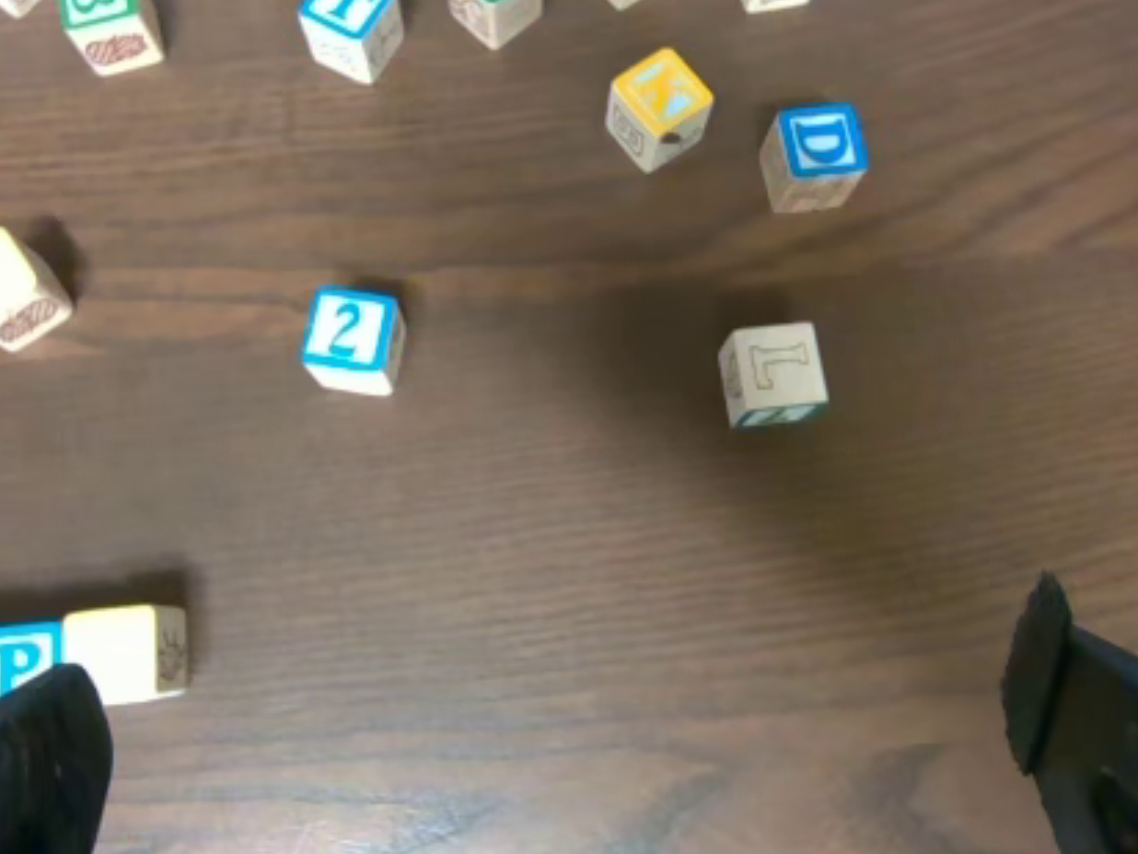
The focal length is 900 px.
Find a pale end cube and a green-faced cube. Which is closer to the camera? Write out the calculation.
Pale end cube: pixel (772, 363), depth ≈ 32.1 cm
Green-faced cube: pixel (109, 12), depth ≈ 35.7 cm
Depths: 32.1 < 35.7
Closer: pale end cube
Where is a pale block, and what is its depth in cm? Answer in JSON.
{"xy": [4, 291], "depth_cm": 32.5}
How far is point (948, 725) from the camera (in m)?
0.318
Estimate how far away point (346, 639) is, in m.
0.324
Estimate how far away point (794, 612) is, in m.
0.328
